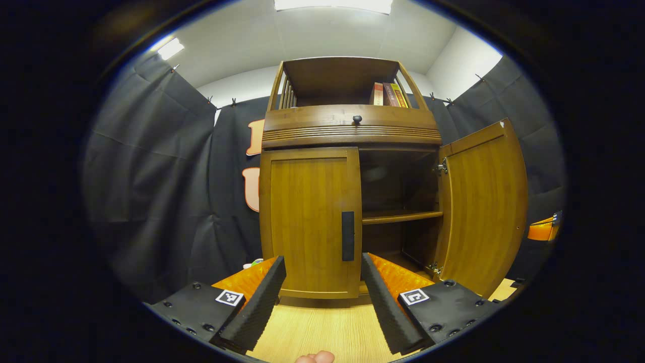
closer one? the black vertical handle at (347, 235) / the wooden shoe cabinet at (350, 131)
Answer:
the black vertical handle
Is the point at (380, 116) at less than 90 cm from the camera?
Answer:
yes
Given the point at (442, 120) and the point at (255, 84), return the one closer to the camera.
Answer:
the point at (442, 120)
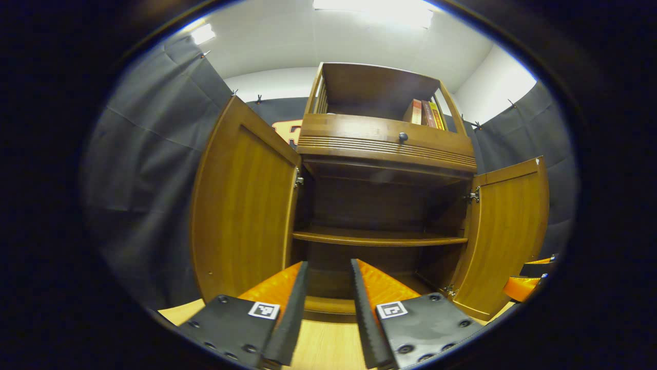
closer one? the brown wooden shoe cabinet at (385, 149) / the point at (235, 277)
Answer:
the point at (235, 277)
Is the round knob at (403, 136) at less than 28 cm from the camera?
Answer:
no
Given the point at (203, 264) and the point at (408, 261), return the one closer to the camera.
Answer:
the point at (203, 264)
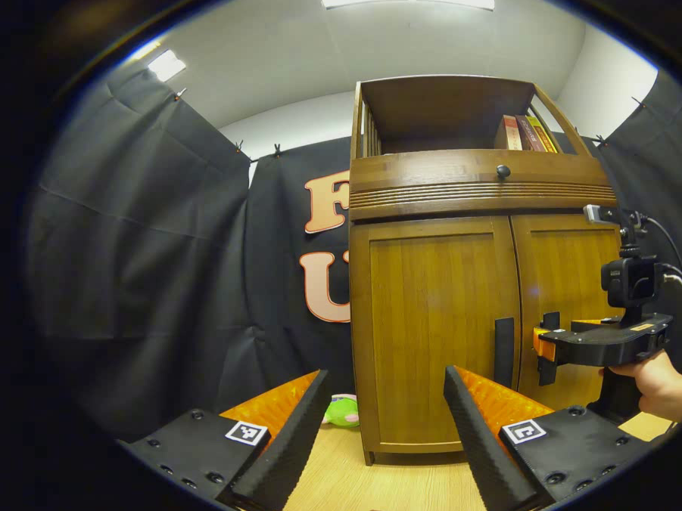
closer one? the point at (538, 123) / the point at (184, 264)
Answer:
the point at (538, 123)
Is the point at (435, 343) at less than 20 cm from the camera?
Answer:
no
Given the point at (352, 291) and the point at (325, 94), return the one closer to the camera.
Answer:
the point at (352, 291)
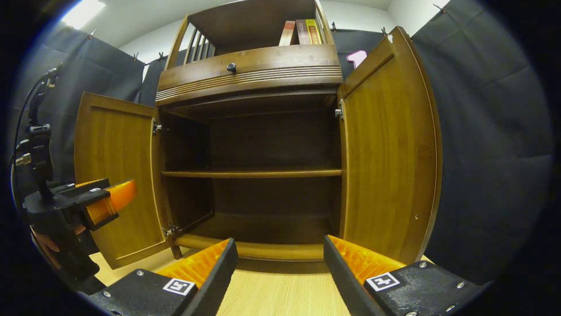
closer one? the bare shelf at (251, 173) / the point at (369, 137)
Answer:
the point at (369, 137)
Is the point at (185, 167) at less than 40 cm from the camera?
Answer:
no
Given the point at (410, 215) and the point at (357, 237), return the one closer to the camera.
Answer:
the point at (410, 215)
